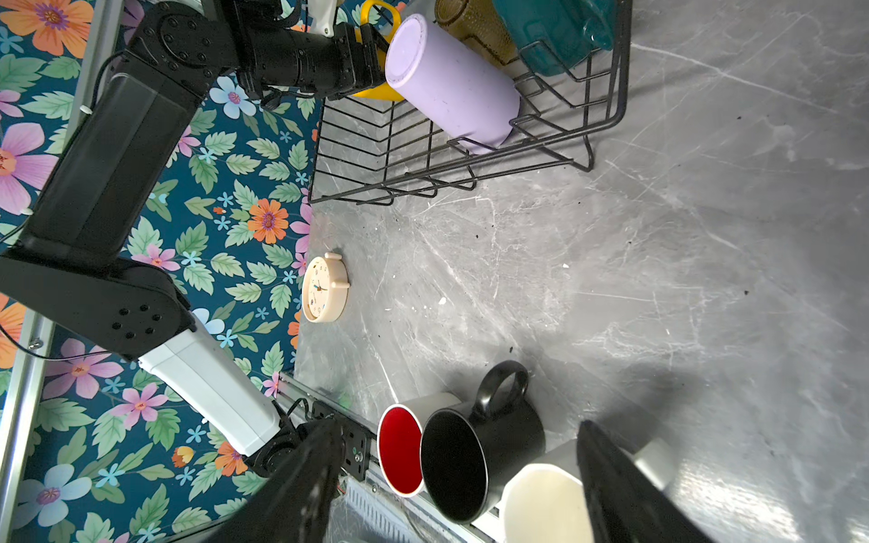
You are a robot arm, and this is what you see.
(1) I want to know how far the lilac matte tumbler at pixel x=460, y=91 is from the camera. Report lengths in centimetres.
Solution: About 28.6 cm.
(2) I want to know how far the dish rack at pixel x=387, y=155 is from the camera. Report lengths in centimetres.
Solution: About 53.2 cm.
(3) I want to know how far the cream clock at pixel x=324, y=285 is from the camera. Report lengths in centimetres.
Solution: About 60.3 cm.
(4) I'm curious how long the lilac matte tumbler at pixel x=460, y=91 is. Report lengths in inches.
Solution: I make the lilac matte tumbler at pixel x=460, y=91 about 5.6 in.
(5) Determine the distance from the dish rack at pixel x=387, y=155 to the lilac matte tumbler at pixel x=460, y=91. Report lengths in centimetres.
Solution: It comes to 27.6 cm.
